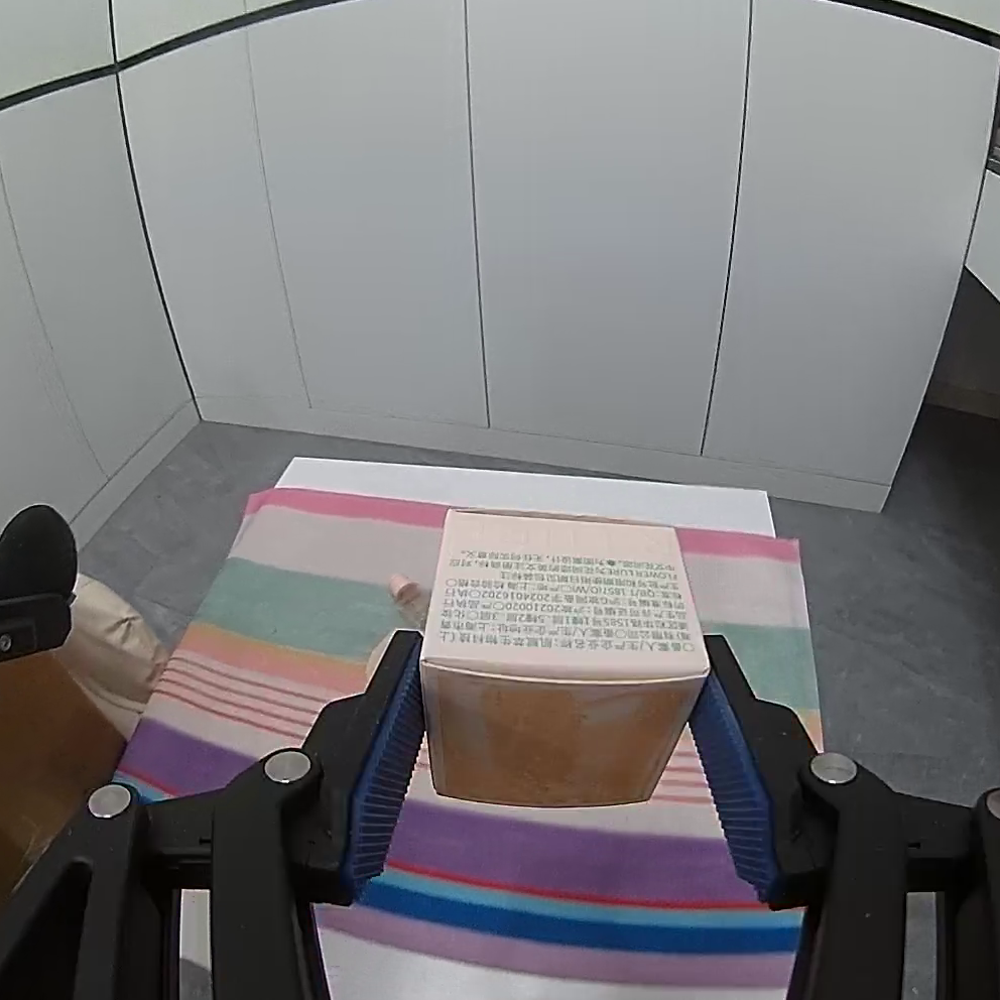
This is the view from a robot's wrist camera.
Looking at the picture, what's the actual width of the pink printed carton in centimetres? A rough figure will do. 5
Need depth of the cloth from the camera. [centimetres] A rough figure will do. 49
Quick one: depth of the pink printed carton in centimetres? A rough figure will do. 11
